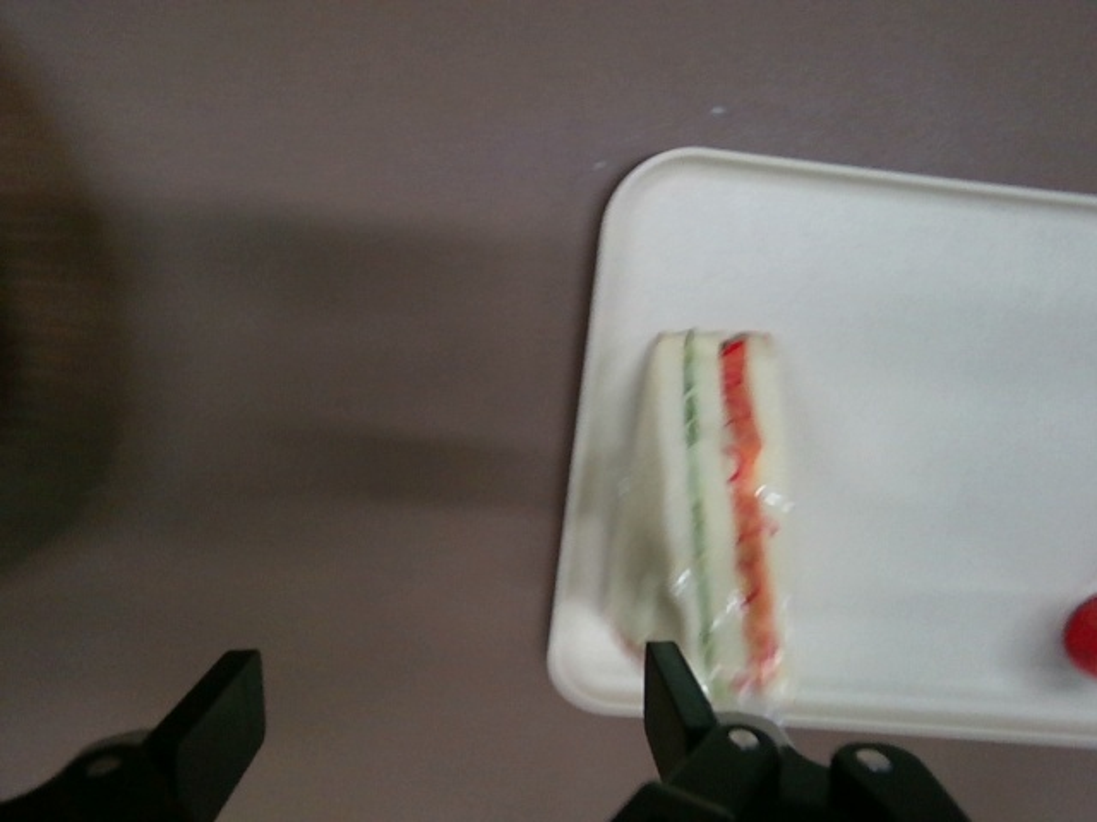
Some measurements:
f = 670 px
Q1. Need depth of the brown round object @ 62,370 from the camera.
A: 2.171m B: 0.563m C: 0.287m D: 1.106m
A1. C: 0.287m

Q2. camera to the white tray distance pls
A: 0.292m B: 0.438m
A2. A: 0.292m

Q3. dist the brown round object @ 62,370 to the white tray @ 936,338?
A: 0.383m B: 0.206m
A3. A: 0.383m

